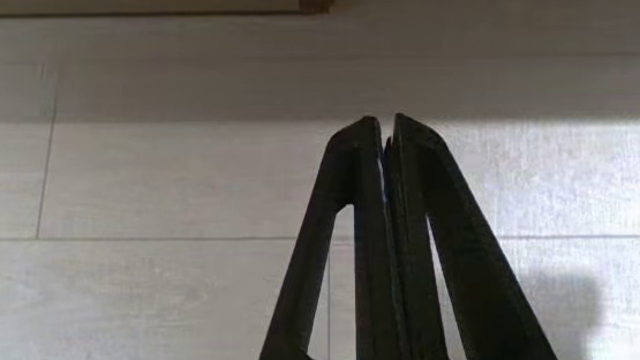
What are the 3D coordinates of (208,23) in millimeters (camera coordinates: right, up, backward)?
(-118, 166, -797)

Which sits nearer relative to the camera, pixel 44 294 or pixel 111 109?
pixel 44 294

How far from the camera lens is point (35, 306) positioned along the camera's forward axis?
0.71 metres

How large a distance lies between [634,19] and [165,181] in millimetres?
508

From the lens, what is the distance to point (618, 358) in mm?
676

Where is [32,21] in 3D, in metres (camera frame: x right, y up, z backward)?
(-0.308, 0.171, -0.805)

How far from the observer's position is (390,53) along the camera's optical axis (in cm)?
77.8

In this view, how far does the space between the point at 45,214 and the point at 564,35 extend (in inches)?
21.76

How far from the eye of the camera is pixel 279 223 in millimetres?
724

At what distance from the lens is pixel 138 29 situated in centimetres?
79.8

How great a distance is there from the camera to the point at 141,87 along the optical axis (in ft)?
2.54

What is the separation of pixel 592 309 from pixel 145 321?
0.41m

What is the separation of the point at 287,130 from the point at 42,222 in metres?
0.26

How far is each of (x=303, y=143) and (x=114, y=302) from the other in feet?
0.77

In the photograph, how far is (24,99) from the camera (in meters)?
0.78

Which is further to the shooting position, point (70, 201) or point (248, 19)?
point (248, 19)

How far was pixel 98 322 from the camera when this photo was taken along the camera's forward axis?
2.295ft

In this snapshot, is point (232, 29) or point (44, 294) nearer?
point (44, 294)

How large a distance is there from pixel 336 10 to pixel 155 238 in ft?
0.99

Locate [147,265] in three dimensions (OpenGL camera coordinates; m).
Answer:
(-0.164, -0.081, -0.716)

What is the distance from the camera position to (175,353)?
2.259 ft
